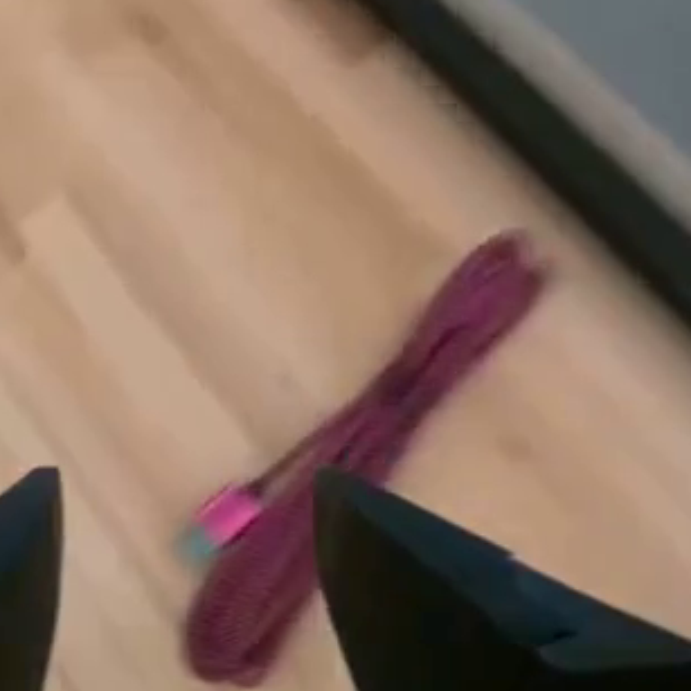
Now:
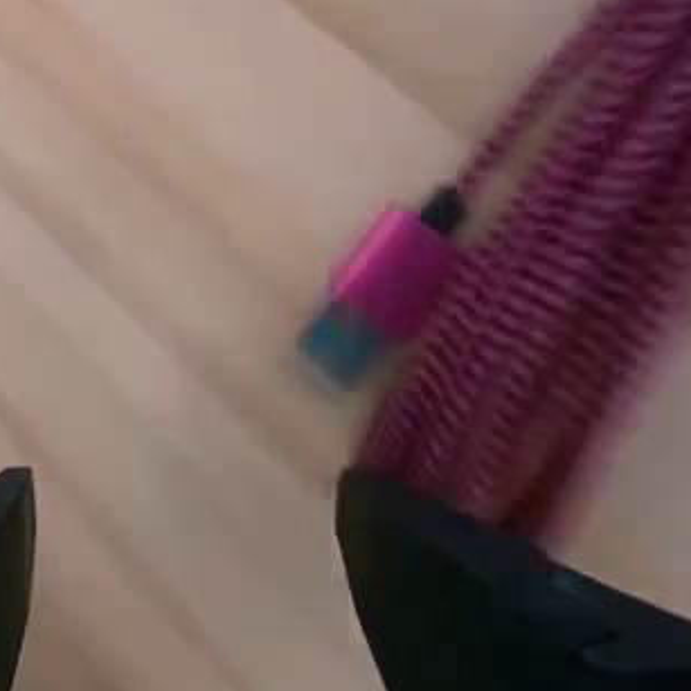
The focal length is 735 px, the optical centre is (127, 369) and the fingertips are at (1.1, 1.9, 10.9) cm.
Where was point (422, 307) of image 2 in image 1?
[237, 534]
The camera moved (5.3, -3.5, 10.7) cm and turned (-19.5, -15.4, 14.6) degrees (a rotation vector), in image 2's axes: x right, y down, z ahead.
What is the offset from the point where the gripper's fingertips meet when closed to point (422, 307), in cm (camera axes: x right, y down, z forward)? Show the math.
Same point in image 1: (237, 534)
Lens distortion: small
Without the rotation = (237, 534) rotated by (19.5, 15.4, -14.6) degrees = (459, 223)
Parallax in y = 223 − 307 = -84 px
Pixels from centre = 223 − 369 = -146 px
Depth = (focal length × move down − pixels from centre × move ahead) / parallax = (735 × (-3.5) − (-146) × 10.7) / (-84) = (-2572.5 − (-1562.2)) / (-84) = -1010.3 / (-84) = 12.0 cm
Right of the camera = (x − centre x) × depth / focal length = (422 − 127) × 12.0 / 735 = 4.8 cm
Down from the camera = (y − centre y) × depth / focal length = (307 − 369) × 12.0 / 735 = -1.0 cm
Offset = (right, down, depth) − fingertips = (4.8, -1.0, 12.0) − (1.1, 1.9, 10.9) = (3.7, -2.9, 1.1) cm
Between the fingers? no
